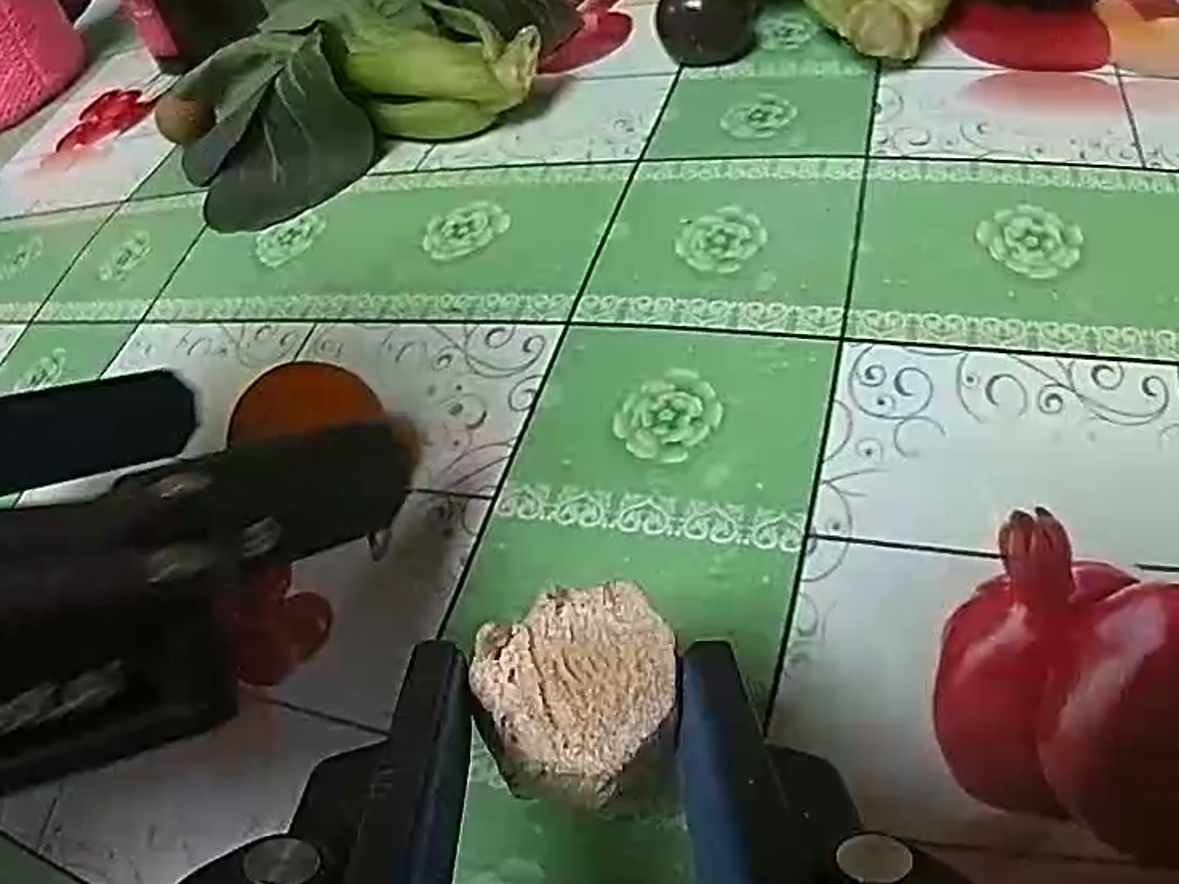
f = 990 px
need width of the rough beige chunk
Tell me briefly.

To grasp the rough beige chunk, the gripper must open about 24 mm.

Could you estimate how far the rough beige chunk is from the camera? Tell me briefly.

The rough beige chunk appears at a camera distance of 113 mm.

